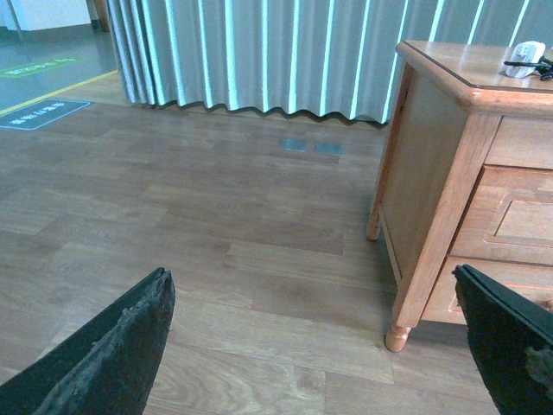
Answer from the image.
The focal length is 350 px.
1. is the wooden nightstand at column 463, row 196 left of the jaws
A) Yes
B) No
B
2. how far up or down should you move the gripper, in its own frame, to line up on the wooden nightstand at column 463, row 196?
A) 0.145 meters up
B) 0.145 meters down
B
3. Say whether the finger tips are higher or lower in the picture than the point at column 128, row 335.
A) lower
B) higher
B
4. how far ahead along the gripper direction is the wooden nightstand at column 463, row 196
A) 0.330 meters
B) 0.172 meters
A
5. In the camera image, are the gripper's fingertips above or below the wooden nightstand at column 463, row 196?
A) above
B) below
B
